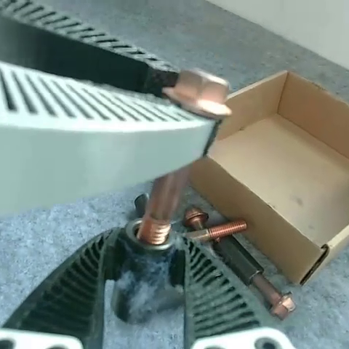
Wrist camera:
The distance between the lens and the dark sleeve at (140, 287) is 4 inches.
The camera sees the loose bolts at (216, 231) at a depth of 9 inches.
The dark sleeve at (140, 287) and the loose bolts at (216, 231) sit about 5 inches from each other.
